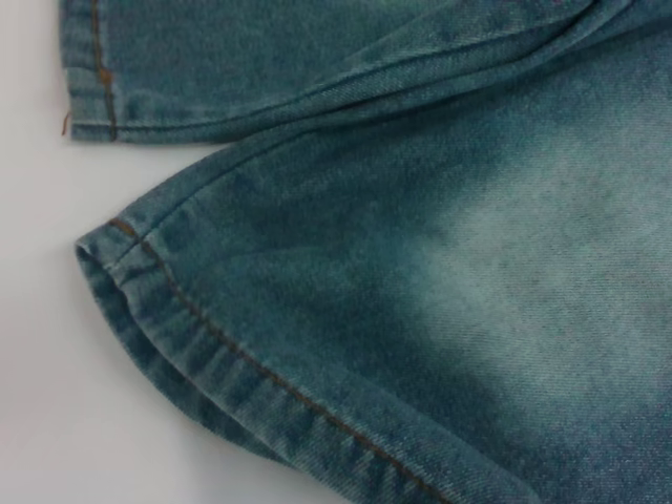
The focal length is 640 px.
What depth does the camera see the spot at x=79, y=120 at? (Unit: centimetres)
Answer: 22.9 centimetres
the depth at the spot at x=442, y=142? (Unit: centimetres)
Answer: 22.8 centimetres
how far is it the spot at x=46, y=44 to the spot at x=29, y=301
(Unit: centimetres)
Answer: 9.9 centimetres
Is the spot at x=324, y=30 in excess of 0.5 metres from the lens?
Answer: Nope
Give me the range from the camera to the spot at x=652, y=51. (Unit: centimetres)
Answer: 23.3 centimetres
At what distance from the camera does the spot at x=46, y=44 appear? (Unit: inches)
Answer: 9.7 inches
